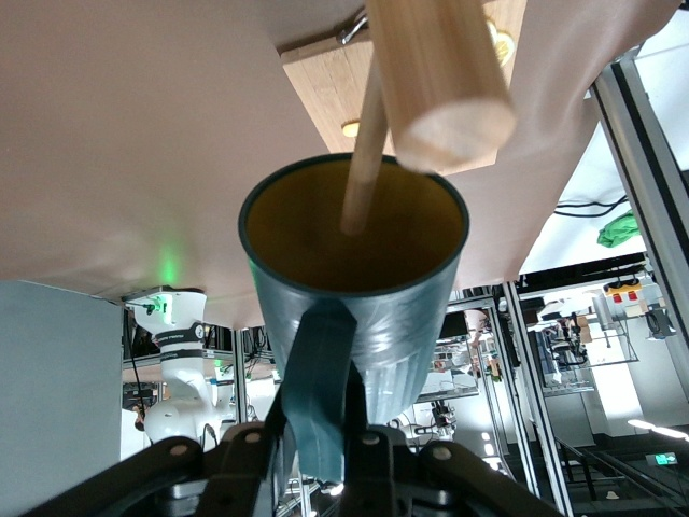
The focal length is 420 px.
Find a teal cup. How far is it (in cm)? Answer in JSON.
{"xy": [342, 298], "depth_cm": 11.6}
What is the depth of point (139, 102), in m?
0.457
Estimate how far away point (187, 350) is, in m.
1.112
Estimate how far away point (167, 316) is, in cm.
112.0
